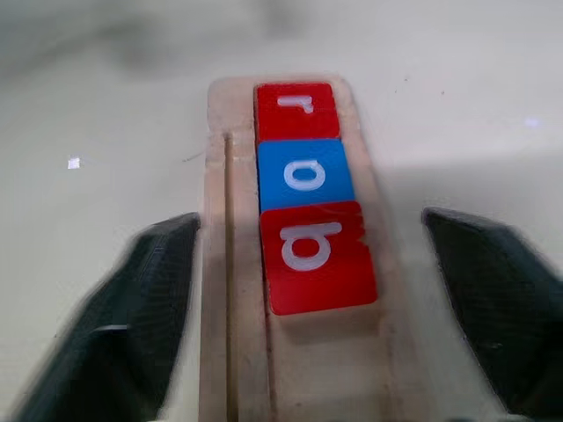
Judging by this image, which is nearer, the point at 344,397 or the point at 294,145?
the point at 344,397

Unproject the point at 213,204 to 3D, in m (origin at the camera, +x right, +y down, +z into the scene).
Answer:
(-0.023, -0.002, 0.126)

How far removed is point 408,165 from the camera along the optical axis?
134mm

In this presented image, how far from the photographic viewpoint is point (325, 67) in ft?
0.535

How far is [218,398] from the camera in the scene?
9.2 centimetres

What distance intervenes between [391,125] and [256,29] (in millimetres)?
90

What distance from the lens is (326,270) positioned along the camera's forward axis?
10.2 centimetres

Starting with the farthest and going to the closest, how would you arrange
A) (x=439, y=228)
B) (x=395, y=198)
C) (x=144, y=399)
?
(x=395, y=198) → (x=439, y=228) → (x=144, y=399)

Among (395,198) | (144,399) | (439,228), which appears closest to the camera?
(144,399)

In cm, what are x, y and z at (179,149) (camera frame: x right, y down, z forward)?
(-4.0, -2.5, 14.1)

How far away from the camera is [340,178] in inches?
4.80

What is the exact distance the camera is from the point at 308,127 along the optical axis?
0.136 m

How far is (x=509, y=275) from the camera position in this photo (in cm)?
6.7

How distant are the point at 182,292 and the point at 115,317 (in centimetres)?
2.5

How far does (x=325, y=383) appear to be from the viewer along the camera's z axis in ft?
0.310

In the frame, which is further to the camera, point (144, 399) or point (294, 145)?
point (294, 145)

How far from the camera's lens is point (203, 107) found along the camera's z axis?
6.02 inches

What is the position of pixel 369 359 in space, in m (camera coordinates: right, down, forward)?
(0.026, 0.042, 0.097)

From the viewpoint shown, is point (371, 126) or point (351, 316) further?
point (371, 126)

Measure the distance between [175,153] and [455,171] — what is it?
0.361 ft

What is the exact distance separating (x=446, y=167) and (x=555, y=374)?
89 millimetres

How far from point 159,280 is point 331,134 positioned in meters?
0.090
